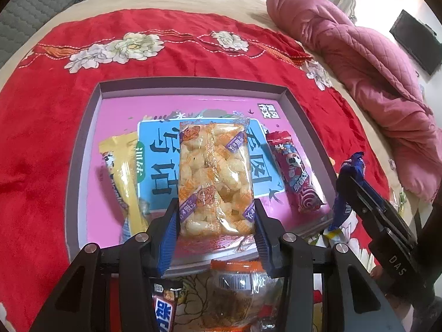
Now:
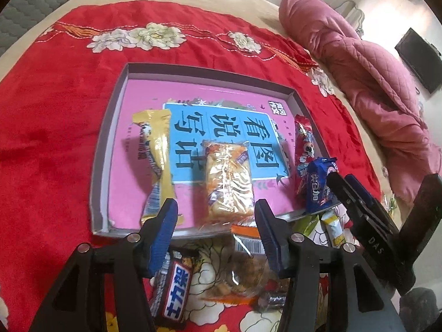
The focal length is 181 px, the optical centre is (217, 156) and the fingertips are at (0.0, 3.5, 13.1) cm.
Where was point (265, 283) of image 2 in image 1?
[255, 313]
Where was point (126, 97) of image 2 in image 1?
[100, 119]
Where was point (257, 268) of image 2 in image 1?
[242, 303]
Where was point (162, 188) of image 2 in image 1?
[131, 224]
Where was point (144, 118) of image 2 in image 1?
[110, 146]
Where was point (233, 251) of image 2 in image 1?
[216, 287]
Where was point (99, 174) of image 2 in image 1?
[73, 207]
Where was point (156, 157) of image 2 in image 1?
[121, 191]
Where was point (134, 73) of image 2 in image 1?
[108, 92]
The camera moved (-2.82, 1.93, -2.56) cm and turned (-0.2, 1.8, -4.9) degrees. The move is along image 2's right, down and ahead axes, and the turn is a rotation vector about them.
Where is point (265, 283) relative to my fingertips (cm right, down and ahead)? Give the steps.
Same point in image 1: (255, 313)
Lens distortion: too large to triangulate
Estimated depth ≈ 13.3 cm
Right of the camera ≈ 4.4 cm
Down from the camera ≈ 11.7 cm
From the fingertips = (right, down, depth) − fingertips = (4.4, 11.7, 13.3) − (0.0, 3.5, 13.1) = (4.4, 8.2, 0.2) cm
Is that point where the fingertips would close? no
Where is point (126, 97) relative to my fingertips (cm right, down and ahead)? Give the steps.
Same point in image 1: (100, 119)
Lens distortion: too large to triangulate
Estimated depth ≈ 21.6 cm
Right of the camera ≈ -12.5 cm
Down from the camera ≈ -8.1 cm
From the fingertips = (right, down, depth) − fingertips = (-12.5, -8.1, 21.6) − (0.0, 3.5, 13.1) = (-12.5, -11.6, 8.5) cm
Is that point where the fingertips would close? no
